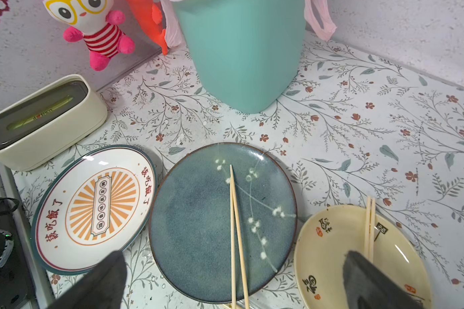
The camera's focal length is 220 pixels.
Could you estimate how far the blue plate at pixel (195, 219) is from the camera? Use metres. approx. 0.340 metres
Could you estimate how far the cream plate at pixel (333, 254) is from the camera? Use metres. approx. 0.299 metres
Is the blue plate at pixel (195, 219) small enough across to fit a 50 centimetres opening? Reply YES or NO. YES
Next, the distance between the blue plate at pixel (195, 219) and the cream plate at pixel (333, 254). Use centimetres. approx. 19.9 centimetres
